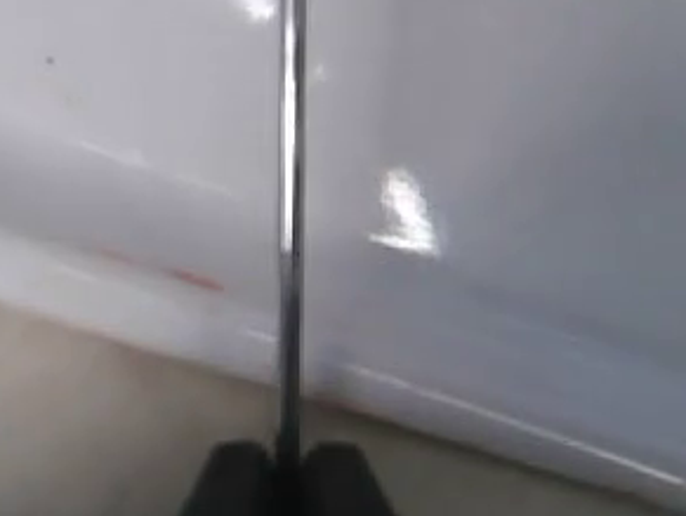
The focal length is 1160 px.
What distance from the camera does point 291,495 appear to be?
0.106 metres

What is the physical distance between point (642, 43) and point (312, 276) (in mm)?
55

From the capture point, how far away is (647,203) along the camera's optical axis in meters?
0.151

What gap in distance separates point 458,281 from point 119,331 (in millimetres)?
42

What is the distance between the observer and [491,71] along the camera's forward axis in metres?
0.145

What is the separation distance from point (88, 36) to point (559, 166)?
0.060 m

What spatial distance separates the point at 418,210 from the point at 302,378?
0.083ft

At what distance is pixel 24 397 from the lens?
0.122 meters

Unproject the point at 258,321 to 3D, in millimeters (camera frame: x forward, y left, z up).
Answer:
(128, 9, -7)

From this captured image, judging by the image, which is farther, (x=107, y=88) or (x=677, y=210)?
(x=677, y=210)

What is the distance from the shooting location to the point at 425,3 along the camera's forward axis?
0.142m

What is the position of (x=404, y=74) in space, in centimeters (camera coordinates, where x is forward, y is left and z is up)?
(14.0, -0.7, 2.2)

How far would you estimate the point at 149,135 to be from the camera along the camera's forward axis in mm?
129

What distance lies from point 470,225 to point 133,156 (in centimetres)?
4.2

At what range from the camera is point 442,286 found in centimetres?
13.9

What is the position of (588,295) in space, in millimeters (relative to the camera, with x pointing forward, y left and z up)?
(146, -30, -5)

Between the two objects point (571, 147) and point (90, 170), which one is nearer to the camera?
point (90, 170)

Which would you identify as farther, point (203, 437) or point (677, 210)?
point (677, 210)

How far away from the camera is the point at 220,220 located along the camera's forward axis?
130 mm

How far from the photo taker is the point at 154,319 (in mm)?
124
